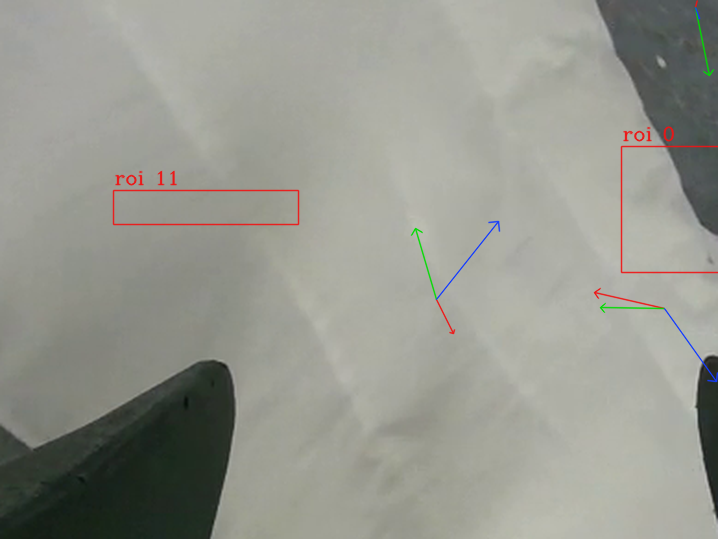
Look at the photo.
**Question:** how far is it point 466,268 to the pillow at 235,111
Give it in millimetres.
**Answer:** 106

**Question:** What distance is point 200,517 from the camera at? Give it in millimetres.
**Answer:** 132

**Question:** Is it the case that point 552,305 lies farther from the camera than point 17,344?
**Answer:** Yes.

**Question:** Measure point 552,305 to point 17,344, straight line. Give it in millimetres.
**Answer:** 201

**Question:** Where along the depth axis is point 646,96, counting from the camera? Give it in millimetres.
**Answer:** 505

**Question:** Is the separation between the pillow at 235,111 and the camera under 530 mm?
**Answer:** Yes.

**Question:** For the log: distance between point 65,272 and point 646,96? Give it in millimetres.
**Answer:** 390

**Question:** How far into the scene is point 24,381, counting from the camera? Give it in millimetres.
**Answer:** 251

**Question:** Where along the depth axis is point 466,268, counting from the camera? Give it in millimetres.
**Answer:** 317

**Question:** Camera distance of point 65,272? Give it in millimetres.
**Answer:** 256

